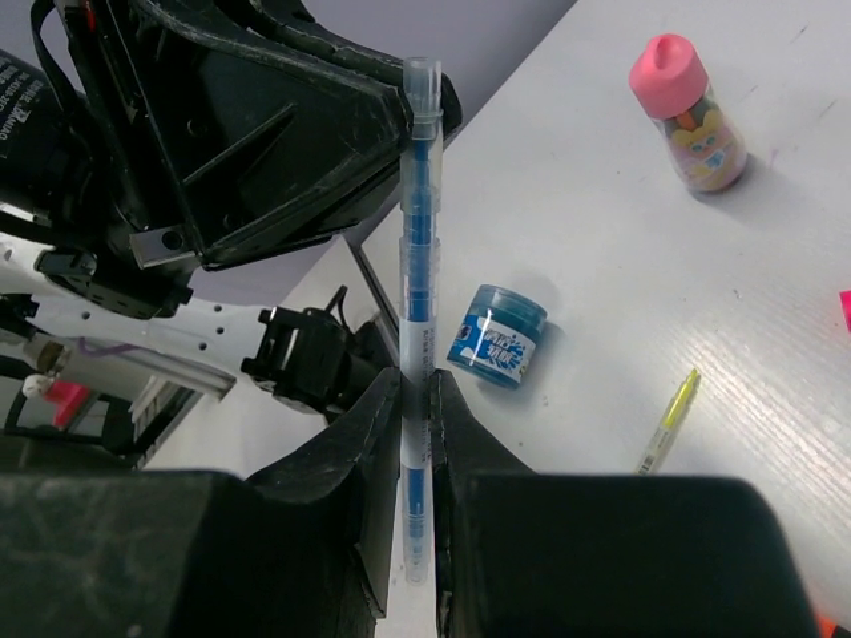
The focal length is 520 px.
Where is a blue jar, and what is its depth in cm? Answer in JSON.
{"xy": [497, 338], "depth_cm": 41.3}
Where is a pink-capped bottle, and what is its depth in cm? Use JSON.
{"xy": [669, 80], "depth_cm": 32.0}
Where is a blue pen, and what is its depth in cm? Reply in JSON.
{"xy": [420, 80], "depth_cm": 11.0}
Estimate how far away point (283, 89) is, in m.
0.131
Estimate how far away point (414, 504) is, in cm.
16.0
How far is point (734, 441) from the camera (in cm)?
32.0
